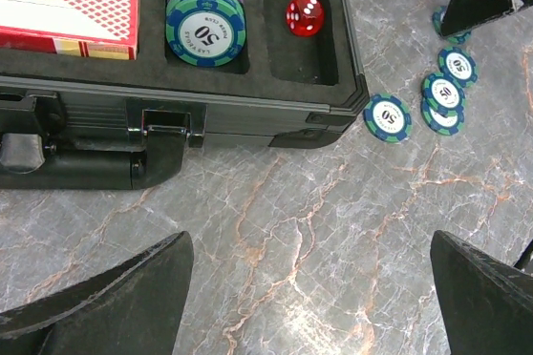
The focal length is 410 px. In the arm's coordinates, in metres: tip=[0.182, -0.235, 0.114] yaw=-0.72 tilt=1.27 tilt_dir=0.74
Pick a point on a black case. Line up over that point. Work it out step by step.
Black case: at (142, 108)
Spot straight below the gripper: (253, 284)
Offset right in the picture ≈ -0.068 m
Offset up in the picture ≈ 0.065 m
Picture right, in the arm's axes = (cos(yaw), sin(yaw)) = (cos(-0.72), sin(-0.72)) = (0.752, -0.659)
Picture up, in the arm's axes = (-sin(yaw), cos(yaw)) = (0.659, 0.752)
Move = offset right * picture right + offset up * picture up = -0.068 * (0.752, -0.659) + 0.065 * (0.659, 0.752) = (-0.008, 0.094) m
New position = tip + move = (0.182, -0.235) + (-0.008, 0.094) = (0.174, -0.141) m
Distance to move = sqrt((-0.008)^2 + 0.094^2) = 0.094 m
Lined up already (within 0.02 m)? 0.094 >= 0.02, so no
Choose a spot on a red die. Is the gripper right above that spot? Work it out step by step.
Red die: at (306, 12)
Spot straight below the gripper: (253, 284)
Offset right in the picture ≈ 0.011 m
Offset up in the picture ≈ 0.152 m
Picture right, in the arm's axes = (cos(yaw), sin(yaw)) = (cos(-0.72), sin(-0.72)) = (0.752, -0.659)
Picture up, in the arm's axes = (-sin(yaw), cos(yaw)) = (0.659, 0.752)
Move = offset right * picture right + offset up * picture up = 0.011 * (0.752, -0.659) + 0.152 * (0.659, 0.752) = (0.108, 0.107) m
New position = tip + move = (0.182, -0.235) + (0.108, 0.107) = (0.290, -0.128) m
Distance to move = sqrt(0.108^2 + 0.107^2) = 0.152 m
Lined up (within 0.02 m)? 0.152 >= 0.02, so no
